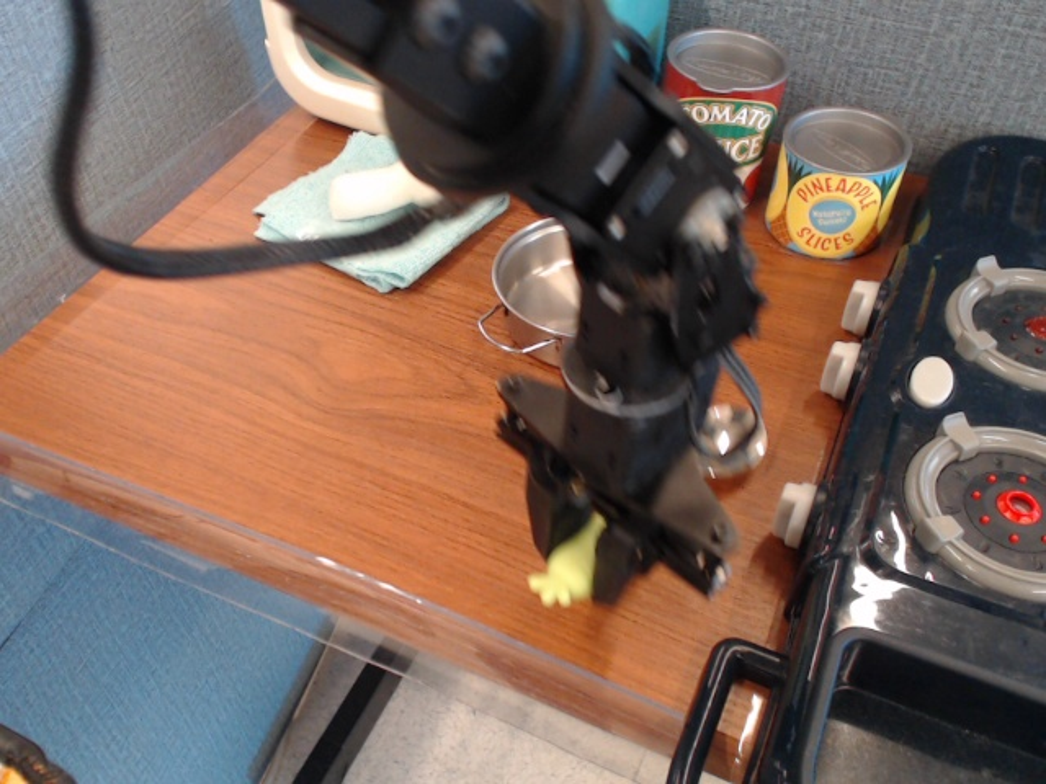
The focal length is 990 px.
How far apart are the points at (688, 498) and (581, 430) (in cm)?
4.2
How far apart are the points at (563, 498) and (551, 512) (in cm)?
0.6
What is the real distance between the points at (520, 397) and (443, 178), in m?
0.165
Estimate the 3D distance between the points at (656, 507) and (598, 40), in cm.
17.8
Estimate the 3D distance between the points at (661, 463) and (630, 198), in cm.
13.3
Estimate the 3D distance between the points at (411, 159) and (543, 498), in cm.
18.1
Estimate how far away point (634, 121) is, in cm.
21.3
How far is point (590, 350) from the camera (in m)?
0.296
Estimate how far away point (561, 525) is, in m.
0.373
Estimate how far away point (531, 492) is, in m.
0.360
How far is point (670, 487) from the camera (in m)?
0.328
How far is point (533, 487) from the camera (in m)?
0.357
